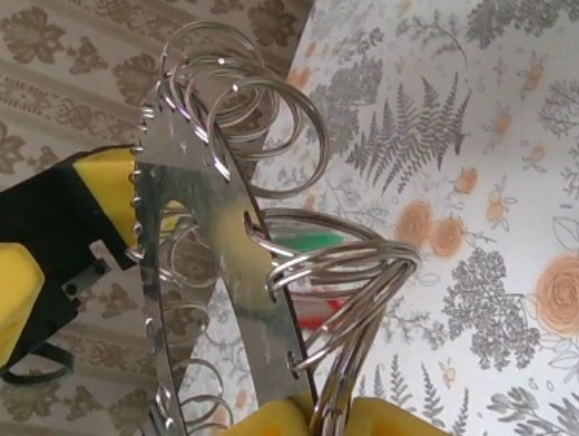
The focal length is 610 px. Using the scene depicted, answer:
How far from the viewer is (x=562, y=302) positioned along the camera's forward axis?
12.02 inches

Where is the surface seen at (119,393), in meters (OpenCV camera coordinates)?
(-0.225, 0.233, 0.817)

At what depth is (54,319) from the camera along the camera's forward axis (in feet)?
0.926

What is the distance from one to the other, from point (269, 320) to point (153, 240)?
8.5 centimetres

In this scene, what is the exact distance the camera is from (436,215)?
0.417 metres

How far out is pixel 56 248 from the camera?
29.6cm

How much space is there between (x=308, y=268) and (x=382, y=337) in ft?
1.160

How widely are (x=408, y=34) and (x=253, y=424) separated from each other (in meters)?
0.492

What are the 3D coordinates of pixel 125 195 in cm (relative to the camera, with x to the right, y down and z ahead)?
(-7.6, -1.1, 28.5)

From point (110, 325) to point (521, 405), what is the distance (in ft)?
1.981

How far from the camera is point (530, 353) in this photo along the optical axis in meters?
0.314

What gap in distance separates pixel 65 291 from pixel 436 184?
0.256 metres

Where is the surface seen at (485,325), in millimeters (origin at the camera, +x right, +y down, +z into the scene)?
(114, 62, 347)

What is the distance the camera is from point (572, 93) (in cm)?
34.0

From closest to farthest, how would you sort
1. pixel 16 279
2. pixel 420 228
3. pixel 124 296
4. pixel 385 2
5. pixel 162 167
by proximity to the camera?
pixel 162 167, pixel 16 279, pixel 420 228, pixel 385 2, pixel 124 296

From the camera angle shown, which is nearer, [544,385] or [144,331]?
[544,385]

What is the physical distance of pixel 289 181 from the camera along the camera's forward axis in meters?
0.656

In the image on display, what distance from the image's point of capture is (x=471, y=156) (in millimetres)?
401

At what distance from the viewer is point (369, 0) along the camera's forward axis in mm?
615

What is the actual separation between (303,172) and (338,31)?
165 mm

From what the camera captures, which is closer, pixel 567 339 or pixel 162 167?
pixel 162 167

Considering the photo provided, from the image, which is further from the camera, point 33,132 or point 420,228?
point 33,132

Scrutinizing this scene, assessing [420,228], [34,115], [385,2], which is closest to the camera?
[420,228]
